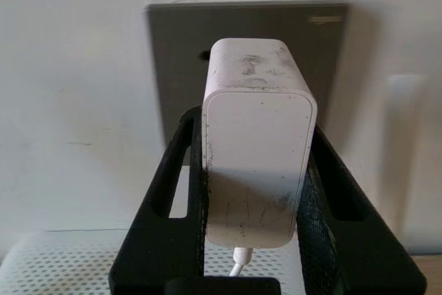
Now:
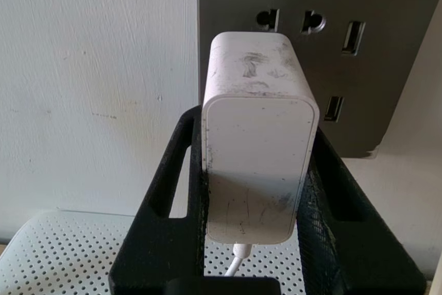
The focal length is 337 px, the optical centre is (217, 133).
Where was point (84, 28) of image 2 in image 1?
[56, 72]
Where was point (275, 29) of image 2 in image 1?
hidden
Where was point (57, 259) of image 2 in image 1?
[48, 275]
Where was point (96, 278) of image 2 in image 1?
[85, 289]
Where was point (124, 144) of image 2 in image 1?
[100, 166]
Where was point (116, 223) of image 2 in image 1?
[102, 237]
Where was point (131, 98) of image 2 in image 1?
[103, 127]
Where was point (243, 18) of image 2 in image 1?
[189, 56]
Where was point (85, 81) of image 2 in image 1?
[60, 116]
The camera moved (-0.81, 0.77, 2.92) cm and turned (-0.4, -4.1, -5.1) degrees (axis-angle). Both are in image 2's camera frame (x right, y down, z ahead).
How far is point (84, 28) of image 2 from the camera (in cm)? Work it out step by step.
Match in image 1: (56, 72)
Lens distortion: small
With the camera's turn undone = (56, 72) rotated by (0.4, 4.1, 5.1) degrees = (90, 59)
Parallax in y = 59 - 28 = 31 px
Pixels from centre = 59 - 133 = -74 px
Depth = (focal length · move down - pixels from centre · move ahead) / parallax = (337 · 0.77 - (-74) · 2.92) / 31 = (259.49 - (-216.08)) / 31 = 475.57 / 31 = 15.3 cm
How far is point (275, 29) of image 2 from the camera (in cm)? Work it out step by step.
Match in image 1: hidden, so can't triangulate
Depth ≈ 13.7 cm
